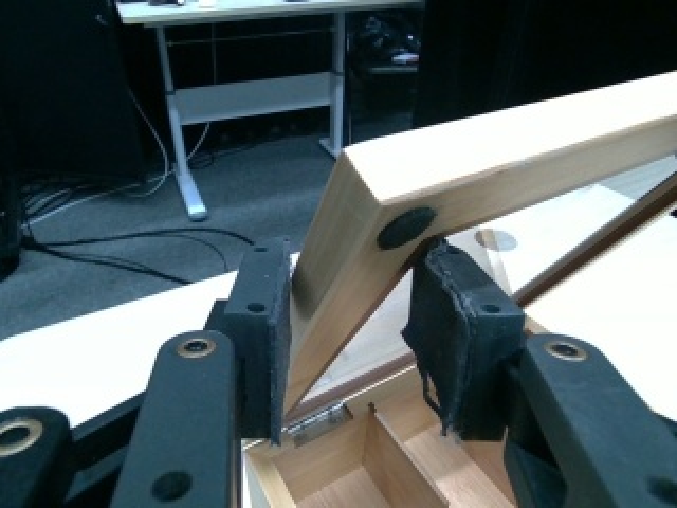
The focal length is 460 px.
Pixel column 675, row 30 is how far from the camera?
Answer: 117.3cm
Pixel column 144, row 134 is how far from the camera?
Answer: 191.8cm
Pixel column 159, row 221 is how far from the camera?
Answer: 173.8cm
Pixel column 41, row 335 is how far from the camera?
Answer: 41.1cm
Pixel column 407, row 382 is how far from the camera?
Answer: 29.7cm
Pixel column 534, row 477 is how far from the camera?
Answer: 6.7cm
